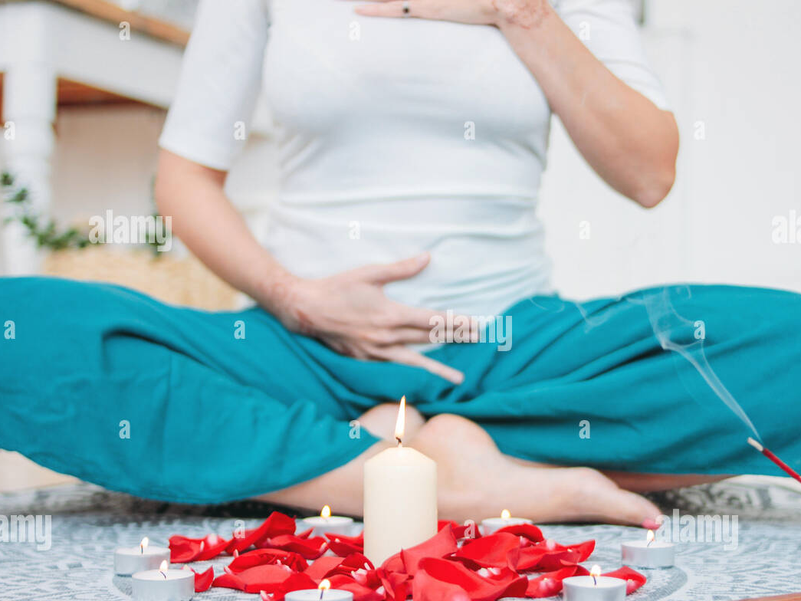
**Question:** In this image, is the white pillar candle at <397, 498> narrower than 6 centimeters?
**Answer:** Yes

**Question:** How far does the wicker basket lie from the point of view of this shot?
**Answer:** Around 216.8 centimeters

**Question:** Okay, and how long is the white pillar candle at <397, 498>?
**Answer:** Around 10.6 centimeters

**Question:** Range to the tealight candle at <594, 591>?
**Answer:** Around 83.7 centimeters

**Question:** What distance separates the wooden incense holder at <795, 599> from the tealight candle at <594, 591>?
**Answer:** Around 11.6 centimeters

